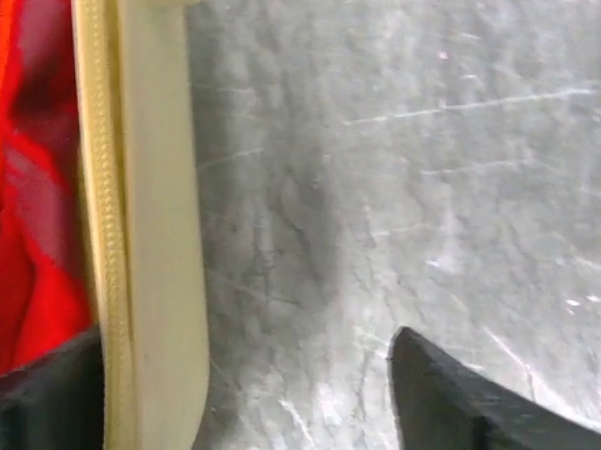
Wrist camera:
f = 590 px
**How far is the spot at (510, 21) from me, looking through this camera?
(A) 22.1 centimetres (B) 100.2 centimetres (C) 10.4 centimetres (D) 47.1 centimetres**
A

**Between the spot at (488, 387) and the spot at (224, 396), which is further from where the shot was taken?
(A) the spot at (488, 387) (B) the spot at (224, 396)**
B

**how far the orange cloth at (17, 250) from the spot at (105, 446)
(A) 10.4 centimetres (B) 7.0 centimetres (C) 4.7 centimetres (D) 3.2 centimetres**
B

**Please compare the orange cloth at (17, 250) and the spot at (105, 446) and say which is nearer to the camera.
(A) the spot at (105, 446) (B) the orange cloth at (17, 250)**
A

**Which is the more distant of the spot at (324, 158) and the spot at (82, 289)?
(A) the spot at (324, 158) (B) the spot at (82, 289)**
A

**If you measured straight from the spot at (510, 21) to the spot at (224, 396) with a ruler, what would you get?
(A) 43.2 centimetres (B) 17.7 centimetres (C) 27.7 centimetres**
B

